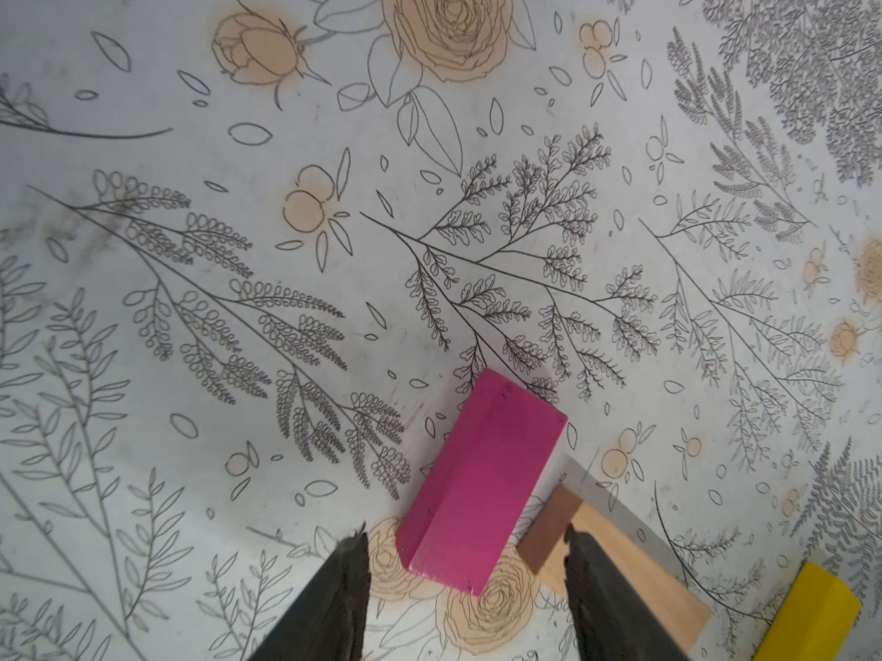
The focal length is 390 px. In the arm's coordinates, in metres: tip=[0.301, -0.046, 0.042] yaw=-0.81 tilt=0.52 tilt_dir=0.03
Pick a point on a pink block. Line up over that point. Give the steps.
Pink block: at (484, 479)
Spot straight below the gripper: (430, 502)
Error right in the picture: about 0.017 m
Error up in the picture: about 0.005 m
Picture right, in the arm's axes = (cos(yaw), sin(yaw)) = (cos(-0.81), sin(-0.81)) = (0.689, -0.724)
Picture up, in the arm's axes = (-sin(yaw), cos(yaw)) = (0.724, 0.689)
Move = error right * picture right + error up * picture up = 0.017 * (0.689, -0.724) + 0.005 * (0.724, 0.689) = (0.015, -0.009) m
Target = tip + move = (0.301, -0.046) + (0.015, -0.009) = (0.316, -0.055) m
Distance to move = sqrt(0.015^2 + (-0.009)^2) = 0.017 m
Lined up before moving (within 0.02 m)? 0.017 < 0.02, so yes
